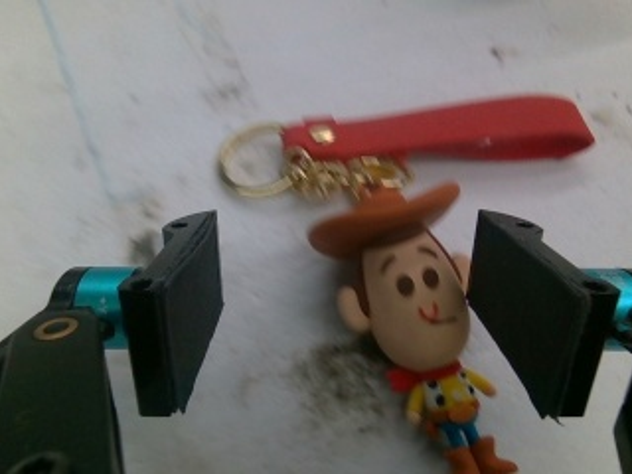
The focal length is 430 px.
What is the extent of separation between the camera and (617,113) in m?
0.176

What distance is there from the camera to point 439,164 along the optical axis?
15.2cm

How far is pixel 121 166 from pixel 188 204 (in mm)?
28

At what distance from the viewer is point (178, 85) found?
16.2 cm

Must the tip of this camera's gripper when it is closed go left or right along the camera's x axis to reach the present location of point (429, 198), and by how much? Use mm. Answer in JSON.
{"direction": "right", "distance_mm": 20}

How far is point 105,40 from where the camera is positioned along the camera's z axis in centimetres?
17.3

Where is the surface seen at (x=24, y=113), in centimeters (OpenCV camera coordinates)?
(-10.3, -4.4, 14.8)

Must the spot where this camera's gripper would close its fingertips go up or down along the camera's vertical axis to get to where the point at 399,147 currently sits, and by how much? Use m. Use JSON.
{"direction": "up", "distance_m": 0.036}

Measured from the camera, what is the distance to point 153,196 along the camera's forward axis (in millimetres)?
134

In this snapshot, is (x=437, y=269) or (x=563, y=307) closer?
(x=563, y=307)

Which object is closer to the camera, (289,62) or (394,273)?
(394,273)

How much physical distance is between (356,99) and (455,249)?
0.234ft

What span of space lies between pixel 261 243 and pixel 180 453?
0.059m

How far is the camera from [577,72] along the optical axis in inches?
7.43

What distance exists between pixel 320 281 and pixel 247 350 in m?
0.028

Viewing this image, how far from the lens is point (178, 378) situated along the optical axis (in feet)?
0.238

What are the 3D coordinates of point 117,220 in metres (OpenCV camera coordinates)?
(-0.061, -0.005, 0.129)

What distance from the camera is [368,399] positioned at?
0.108 m

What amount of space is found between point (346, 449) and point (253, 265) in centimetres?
5.4

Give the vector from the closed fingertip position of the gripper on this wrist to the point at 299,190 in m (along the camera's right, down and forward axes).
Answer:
(-0.014, -0.021, 0.026)

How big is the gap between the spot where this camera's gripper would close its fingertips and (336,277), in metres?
0.014

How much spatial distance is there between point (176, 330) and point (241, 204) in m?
0.070

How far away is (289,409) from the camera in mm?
104

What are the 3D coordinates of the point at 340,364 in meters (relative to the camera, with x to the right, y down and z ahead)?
(0.006, 0.033, 0.112)

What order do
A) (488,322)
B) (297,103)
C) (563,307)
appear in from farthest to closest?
(297,103) > (488,322) > (563,307)

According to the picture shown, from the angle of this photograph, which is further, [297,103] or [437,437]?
[297,103]

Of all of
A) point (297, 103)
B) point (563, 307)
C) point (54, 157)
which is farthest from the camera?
point (297, 103)
